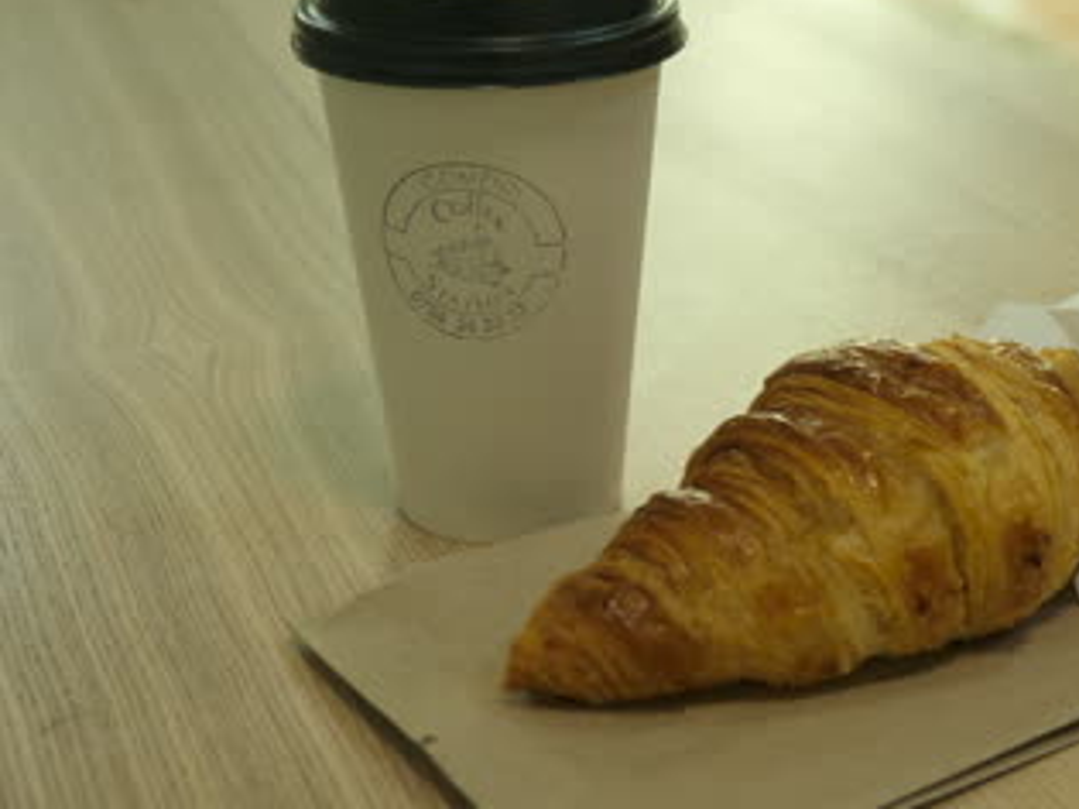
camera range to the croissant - 24.7 in
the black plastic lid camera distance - 24.5 in
